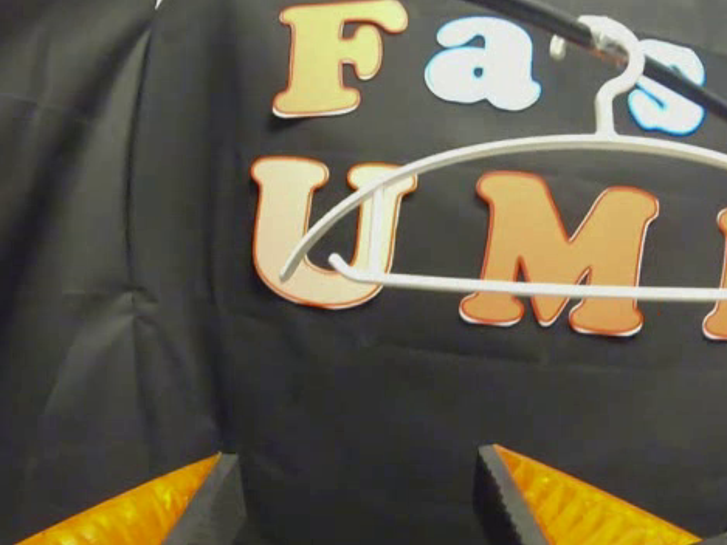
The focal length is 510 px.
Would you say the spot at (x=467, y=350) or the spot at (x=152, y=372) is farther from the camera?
the spot at (x=152, y=372)
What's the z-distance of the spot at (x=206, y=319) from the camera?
about 42.6 inches
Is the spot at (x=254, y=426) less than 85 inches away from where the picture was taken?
yes
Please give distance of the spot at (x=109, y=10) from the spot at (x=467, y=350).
about 43.3 inches
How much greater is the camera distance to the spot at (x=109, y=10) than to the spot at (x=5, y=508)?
about 6.6 inches
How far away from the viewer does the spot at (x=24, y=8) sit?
about 23.3 inches
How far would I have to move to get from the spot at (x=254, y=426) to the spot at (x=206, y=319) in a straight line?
about 11.5 inches
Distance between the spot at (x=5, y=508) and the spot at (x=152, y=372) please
about 19.9 inches
